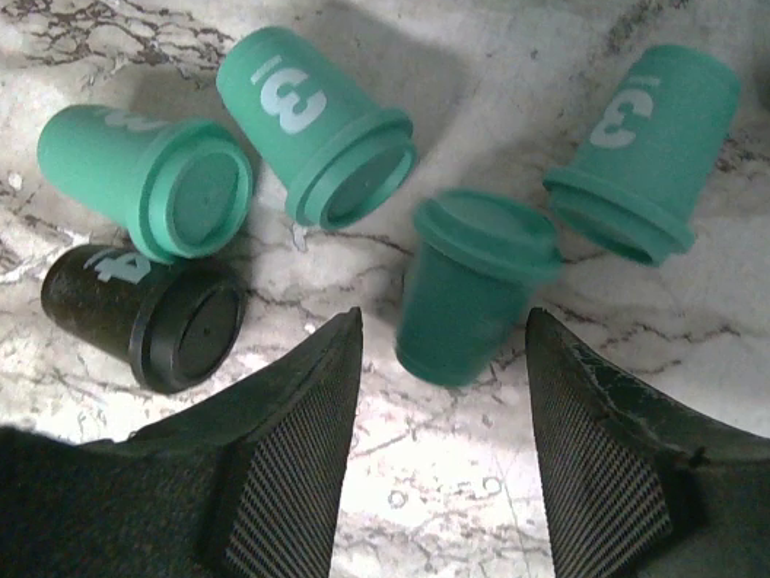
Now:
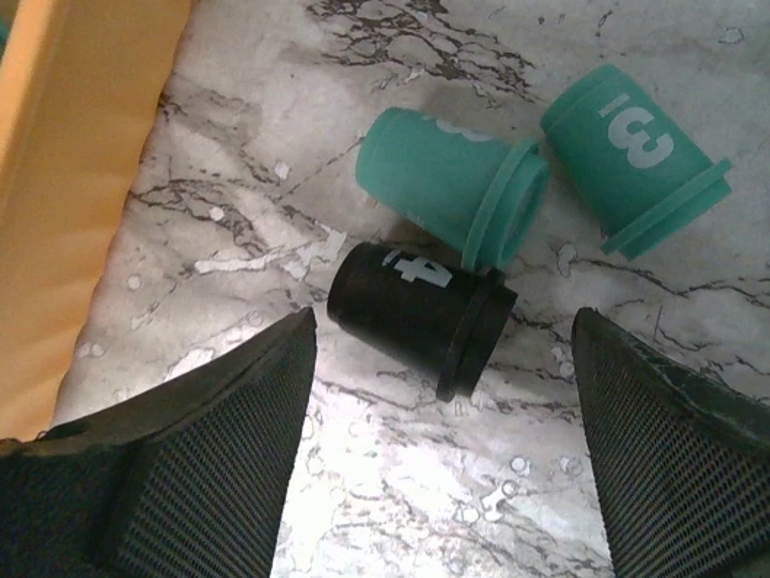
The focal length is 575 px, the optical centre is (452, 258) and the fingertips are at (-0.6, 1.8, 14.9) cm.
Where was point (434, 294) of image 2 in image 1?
[127, 292]
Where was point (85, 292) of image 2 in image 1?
out of view
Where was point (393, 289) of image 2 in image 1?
[90, 291]
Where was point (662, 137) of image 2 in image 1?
[314, 96]
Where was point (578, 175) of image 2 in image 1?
[257, 148]
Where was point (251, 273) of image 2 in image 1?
[9, 286]
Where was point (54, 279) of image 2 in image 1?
out of view
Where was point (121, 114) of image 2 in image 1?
out of view
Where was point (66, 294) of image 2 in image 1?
out of view
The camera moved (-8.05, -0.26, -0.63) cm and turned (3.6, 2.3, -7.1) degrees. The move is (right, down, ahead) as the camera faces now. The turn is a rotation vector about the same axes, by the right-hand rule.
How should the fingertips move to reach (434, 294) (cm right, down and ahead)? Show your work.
Match in image 1: (127, 292)
Lens distortion: small
With the camera's turn undone = (127, 292) rotated by (-3.6, -2.3, 7.1) degrees = (91, 286)
Shift in x = 91 - 434 = -343 px
Pixels from centre = 91 - 452 = -361 px
Depth = (focal length × move right - pixels from centre × move ahead) / shift = (575 × (-8.05) - (-361) × (-0.63)) / (-343) = (-4628.75 - 227.43) / (-343) = -4856.18 / (-343) = 14.2 cm
Right of the camera = (x - centre x) × depth / focal length = (434 - 452) × 14.2 / 575 = -0.4 cm
Down from the camera = (y - centre y) × depth / focal length = (294 - 258) × 14.2 / 575 = 0.9 cm
From the fingertips = (right, down, depth) - fingertips = (-0.4, 0.9, 14.2) - (-0.6, 1.8, 14.9) = (0.2, -0.9, -0.7) cm
Between the fingers? maybe
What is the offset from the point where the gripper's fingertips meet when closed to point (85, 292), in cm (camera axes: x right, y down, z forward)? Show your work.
Match in image 1: out of view, so can't triangulate
Estimated depth ≈ 16.3 cm
Right of the camera = (x - centre x) × depth / focal length = (85 - 452) × 16.3 / 575 = -10.4 cm
Down from the camera = (y - centre y) × depth / focal length = (292 - 258) × 16.3 / 575 = 1.0 cm
From the fingertips = (right, down, depth) - fingertips = (-10.4, 1.0, 16.3) - (-0.6, 1.8, 14.9) = (-9.8, -0.8, 1.4) cm
Between the fingers? no
